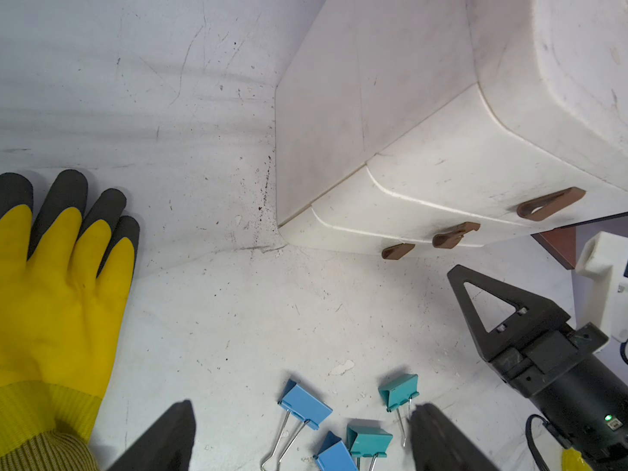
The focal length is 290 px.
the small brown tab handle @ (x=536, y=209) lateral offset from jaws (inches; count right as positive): +6.8
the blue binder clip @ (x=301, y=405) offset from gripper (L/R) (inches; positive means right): -0.3
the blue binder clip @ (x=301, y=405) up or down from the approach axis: down
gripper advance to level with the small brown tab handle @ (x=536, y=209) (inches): 5.8
